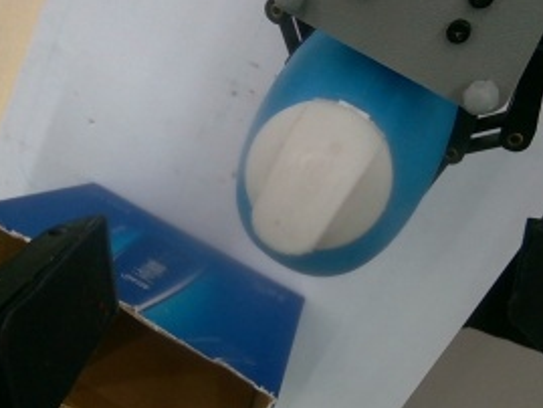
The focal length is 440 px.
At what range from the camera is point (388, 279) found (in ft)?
1.361

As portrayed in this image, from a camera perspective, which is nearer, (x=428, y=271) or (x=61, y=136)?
(x=428, y=271)

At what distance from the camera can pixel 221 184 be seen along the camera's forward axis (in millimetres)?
426

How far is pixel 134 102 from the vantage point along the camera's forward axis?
0.426 meters

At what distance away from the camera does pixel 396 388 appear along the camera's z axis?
1.418 feet

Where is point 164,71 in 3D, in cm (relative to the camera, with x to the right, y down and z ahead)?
(-10.3, -12.7, 41.5)

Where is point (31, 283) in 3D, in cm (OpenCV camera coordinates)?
(-3.9, 1.3, 6.9)

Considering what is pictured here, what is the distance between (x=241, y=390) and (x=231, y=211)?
17.1cm

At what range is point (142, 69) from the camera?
0.418 m

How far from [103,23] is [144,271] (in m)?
0.250

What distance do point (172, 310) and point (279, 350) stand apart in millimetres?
86

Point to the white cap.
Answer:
[321, 176]

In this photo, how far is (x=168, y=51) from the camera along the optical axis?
0.411m

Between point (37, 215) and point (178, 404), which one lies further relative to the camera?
point (178, 404)

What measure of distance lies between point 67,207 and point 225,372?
213 mm

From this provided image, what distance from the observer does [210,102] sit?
413 mm

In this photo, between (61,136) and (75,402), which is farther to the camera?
(61,136)

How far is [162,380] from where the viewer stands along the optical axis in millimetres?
373
